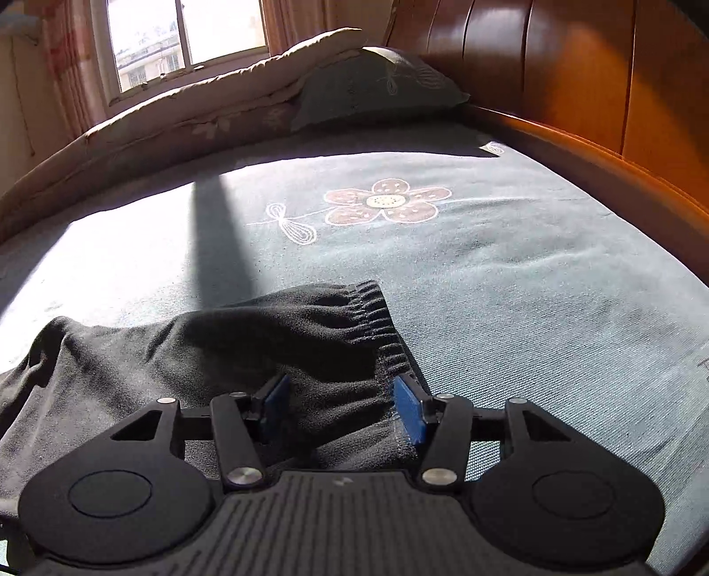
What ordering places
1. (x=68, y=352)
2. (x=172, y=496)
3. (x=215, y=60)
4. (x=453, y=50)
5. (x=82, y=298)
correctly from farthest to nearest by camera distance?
(x=215, y=60)
(x=453, y=50)
(x=82, y=298)
(x=68, y=352)
(x=172, y=496)

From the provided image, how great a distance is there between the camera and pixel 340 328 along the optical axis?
0.167 m

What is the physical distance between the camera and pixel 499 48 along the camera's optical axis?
1.408 feet

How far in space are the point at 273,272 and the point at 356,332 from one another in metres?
0.129

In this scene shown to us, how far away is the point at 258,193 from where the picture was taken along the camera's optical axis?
41.5 cm

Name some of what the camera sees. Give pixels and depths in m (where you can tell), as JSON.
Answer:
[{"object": "wooden headboard", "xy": [576, 66], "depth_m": 0.276}, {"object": "pink flower", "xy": [387, 202], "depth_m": 0.345}, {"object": "pale blue sheet", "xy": [509, 288], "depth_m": 0.210}, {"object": "pillow", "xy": [377, 89], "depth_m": 0.580}, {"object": "folded quilt", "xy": [199, 115], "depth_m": 0.671}, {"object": "window", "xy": [177, 40]}]

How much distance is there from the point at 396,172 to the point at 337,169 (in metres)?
0.087

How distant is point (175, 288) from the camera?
271 millimetres

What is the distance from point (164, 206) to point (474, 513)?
0.551 meters

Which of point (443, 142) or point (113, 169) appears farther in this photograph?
point (113, 169)

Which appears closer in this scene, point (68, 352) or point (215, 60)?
point (68, 352)

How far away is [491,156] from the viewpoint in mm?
427

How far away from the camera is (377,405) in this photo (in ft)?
0.417

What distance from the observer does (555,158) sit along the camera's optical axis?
365mm

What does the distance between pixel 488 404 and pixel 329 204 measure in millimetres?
279

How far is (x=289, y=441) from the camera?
0.403 ft

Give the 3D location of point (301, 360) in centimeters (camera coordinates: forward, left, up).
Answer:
(16.5, 2.1, -2.9)

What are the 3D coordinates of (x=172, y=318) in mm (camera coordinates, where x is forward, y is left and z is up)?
(238, 136, -12)
